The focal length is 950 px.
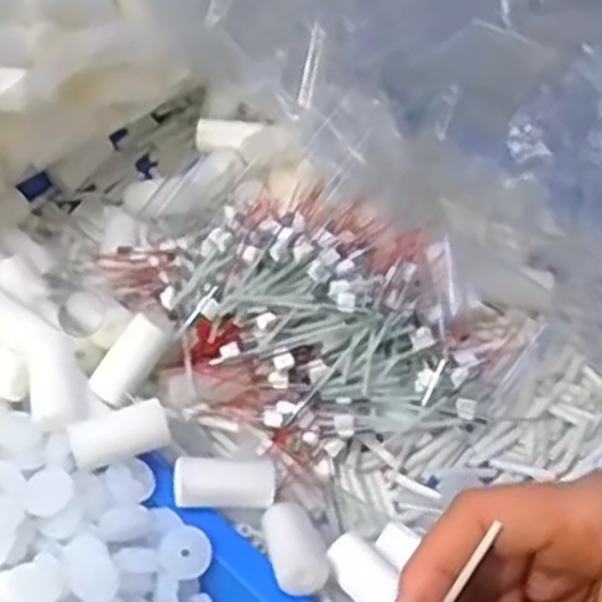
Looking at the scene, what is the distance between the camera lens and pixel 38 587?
36.7cm

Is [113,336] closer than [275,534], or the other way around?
[275,534]

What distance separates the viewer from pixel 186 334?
0.432m

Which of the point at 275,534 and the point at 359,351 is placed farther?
the point at 359,351

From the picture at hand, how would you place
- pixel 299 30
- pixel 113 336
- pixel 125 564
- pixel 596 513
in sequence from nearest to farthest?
pixel 596 513 < pixel 125 564 < pixel 113 336 < pixel 299 30

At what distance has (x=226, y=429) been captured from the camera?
1.409 ft

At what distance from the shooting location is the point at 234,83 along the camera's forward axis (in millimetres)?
514

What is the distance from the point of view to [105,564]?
1.210ft

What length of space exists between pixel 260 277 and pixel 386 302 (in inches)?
2.43

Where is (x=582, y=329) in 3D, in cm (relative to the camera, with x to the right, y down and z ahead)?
(14.2, 1.5, 49.0)

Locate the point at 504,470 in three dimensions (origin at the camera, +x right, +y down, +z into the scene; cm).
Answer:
(9.4, 7.9, 44.3)

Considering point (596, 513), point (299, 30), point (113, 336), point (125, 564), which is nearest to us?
point (596, 513)

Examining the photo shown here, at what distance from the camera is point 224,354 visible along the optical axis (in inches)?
16.86

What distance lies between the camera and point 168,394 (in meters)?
0.424

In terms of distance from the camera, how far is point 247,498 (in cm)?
39.2

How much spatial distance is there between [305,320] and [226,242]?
60mm

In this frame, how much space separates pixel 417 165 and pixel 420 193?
1.8 cm

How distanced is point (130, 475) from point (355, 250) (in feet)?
0.522

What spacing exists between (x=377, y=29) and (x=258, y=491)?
24.1cm

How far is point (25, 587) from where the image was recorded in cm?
36.6

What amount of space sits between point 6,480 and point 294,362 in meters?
0.136

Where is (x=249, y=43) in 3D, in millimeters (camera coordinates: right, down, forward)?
(-27, -130, 495)

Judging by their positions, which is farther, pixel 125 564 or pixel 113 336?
pixel 113 336
